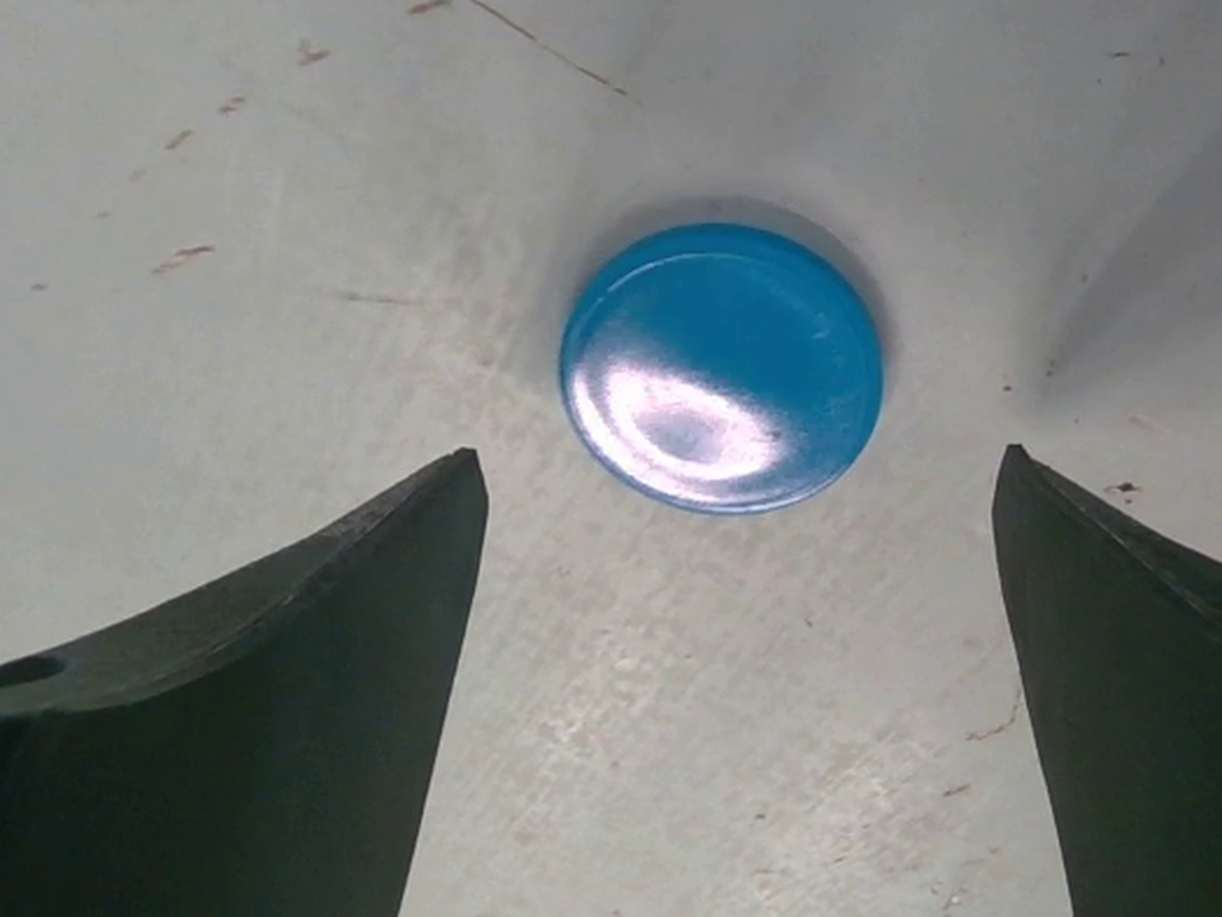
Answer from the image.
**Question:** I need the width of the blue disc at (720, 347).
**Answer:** 49 mm

